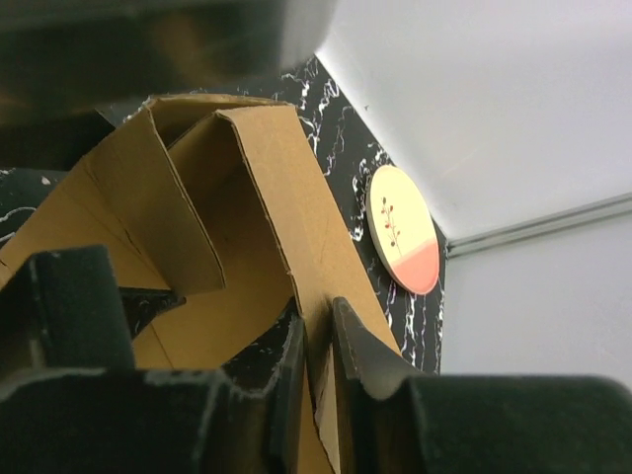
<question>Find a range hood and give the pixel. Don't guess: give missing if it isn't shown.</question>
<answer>missing</answer>
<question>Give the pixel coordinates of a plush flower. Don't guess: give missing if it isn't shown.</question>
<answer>missing</answer>
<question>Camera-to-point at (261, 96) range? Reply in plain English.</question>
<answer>Estimated at 43.3 cm.</answer>
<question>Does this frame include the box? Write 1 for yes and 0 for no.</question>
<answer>1</answer>
